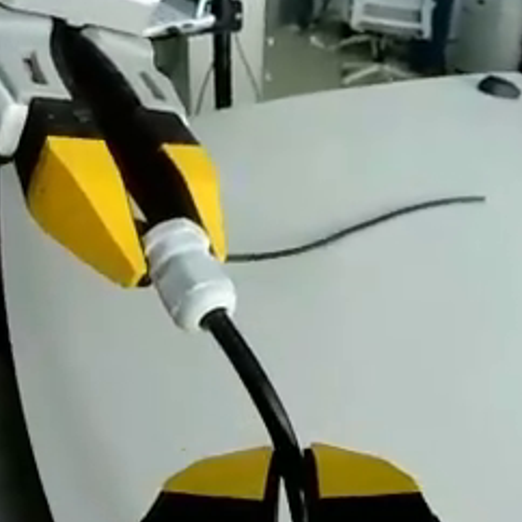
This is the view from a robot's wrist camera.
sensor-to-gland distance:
11.9cm
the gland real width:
1.8cm
